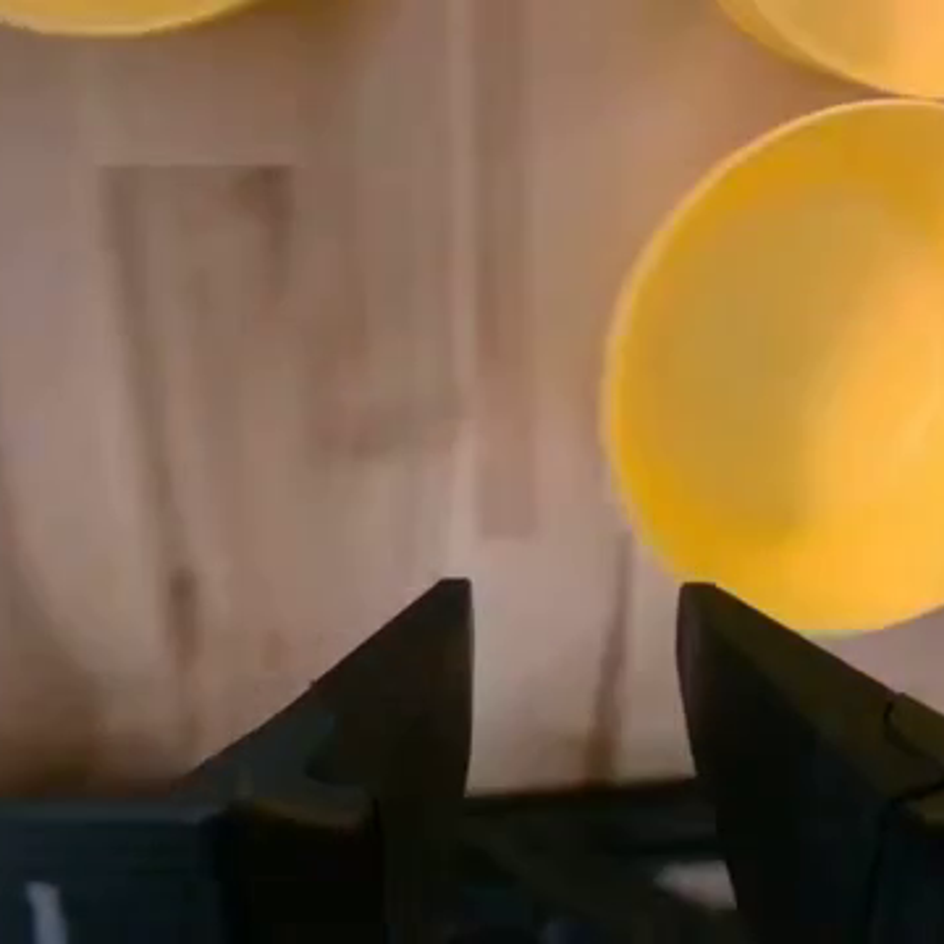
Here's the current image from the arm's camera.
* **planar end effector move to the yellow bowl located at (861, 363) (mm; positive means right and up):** [+91, +3]
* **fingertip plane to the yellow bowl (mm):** 148
